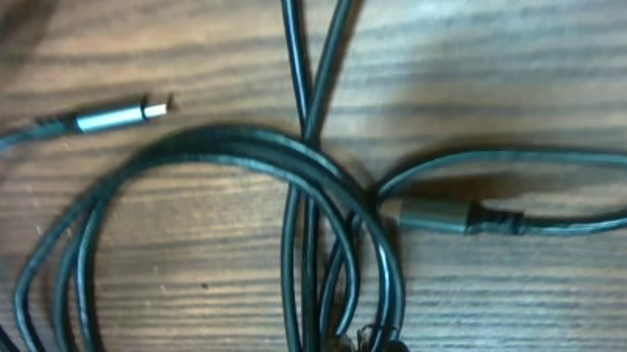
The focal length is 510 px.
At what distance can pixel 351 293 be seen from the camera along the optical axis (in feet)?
0.530

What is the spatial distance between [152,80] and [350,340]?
10.8cm

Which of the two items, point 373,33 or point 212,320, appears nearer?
point 373,33

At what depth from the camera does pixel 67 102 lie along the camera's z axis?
187 millimetres

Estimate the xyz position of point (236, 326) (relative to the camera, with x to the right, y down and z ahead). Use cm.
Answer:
(-2.7, 5.3, 18.3)

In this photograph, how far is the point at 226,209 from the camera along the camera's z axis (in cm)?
17.6

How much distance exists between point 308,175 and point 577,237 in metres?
0.084

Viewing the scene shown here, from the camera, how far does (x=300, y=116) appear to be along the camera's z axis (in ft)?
0.527

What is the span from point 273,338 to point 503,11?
13.1 cm

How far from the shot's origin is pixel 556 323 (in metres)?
0.149

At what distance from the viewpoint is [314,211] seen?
165mm

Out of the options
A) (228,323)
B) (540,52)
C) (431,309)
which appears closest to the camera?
(540,52)

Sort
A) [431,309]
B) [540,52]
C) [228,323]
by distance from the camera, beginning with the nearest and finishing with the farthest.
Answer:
1. [540,52]
2. [431,309]
3. [228,323]

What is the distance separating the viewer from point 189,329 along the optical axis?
0.619 ft

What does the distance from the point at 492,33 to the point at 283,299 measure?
10.8 cm

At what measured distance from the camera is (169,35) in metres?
0.171

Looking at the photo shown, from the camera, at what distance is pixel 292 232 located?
16.8 cm

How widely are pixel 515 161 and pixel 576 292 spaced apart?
0.148 feet

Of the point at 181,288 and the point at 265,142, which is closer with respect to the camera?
the point at 265,142

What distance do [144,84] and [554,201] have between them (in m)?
0.137

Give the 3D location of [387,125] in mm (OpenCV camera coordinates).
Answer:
(23, -16, 155)

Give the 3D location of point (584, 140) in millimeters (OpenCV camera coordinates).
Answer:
(78, -10, 138)
